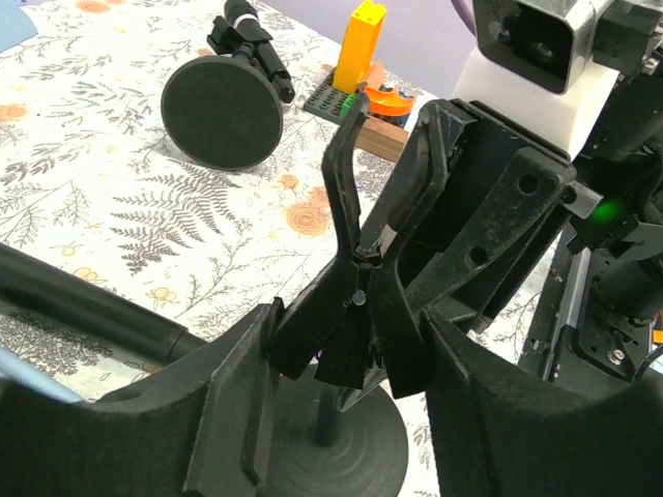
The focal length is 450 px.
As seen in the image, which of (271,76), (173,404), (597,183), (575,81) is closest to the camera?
(173,404)

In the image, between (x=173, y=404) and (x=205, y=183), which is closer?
(x=173, y=404)

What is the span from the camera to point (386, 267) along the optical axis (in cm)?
11.4

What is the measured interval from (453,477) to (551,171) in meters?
0.110

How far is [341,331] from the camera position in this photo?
0.125 m

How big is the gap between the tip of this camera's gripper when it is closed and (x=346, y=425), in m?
0.166

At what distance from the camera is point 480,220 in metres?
0.167

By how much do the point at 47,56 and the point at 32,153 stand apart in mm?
173

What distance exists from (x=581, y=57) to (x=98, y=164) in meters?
0.408

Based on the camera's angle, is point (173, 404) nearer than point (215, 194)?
Yes

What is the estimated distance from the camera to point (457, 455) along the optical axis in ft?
0.292

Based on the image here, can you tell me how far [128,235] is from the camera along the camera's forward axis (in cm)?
37.7

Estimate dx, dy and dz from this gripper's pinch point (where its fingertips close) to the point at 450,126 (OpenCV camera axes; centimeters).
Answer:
(4.0, -6.8, 2.2)

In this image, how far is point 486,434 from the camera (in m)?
0.069

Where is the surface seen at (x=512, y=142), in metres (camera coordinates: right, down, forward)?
(0.070, -0.041, 0.169)

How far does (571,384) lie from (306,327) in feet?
1.140

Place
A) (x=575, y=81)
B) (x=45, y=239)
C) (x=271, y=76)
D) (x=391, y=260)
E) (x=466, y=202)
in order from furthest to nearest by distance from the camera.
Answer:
1. (x=271, y=76)
2. (x=45, y=239)
3. (x=466, y=202)
4. (x=575, y=81)
5. (x=391, y=260)

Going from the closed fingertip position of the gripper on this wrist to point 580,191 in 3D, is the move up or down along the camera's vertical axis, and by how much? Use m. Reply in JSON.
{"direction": "up", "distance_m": 0.042}

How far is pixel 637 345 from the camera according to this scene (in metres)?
0.415

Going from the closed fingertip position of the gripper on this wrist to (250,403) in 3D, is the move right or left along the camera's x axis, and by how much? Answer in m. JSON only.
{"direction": "left", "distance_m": 0.024}

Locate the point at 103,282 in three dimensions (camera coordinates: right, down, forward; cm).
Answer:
(-17.2, 2.5, 34.3)

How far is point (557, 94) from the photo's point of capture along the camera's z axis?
163mm

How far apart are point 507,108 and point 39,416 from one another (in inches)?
7.19

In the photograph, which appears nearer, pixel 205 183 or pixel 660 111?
pixel 660 111

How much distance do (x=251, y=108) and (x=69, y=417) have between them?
1.312 feet

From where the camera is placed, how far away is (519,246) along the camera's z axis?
0.561ft

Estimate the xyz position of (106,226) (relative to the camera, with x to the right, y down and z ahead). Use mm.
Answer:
(-187, -18, 379)
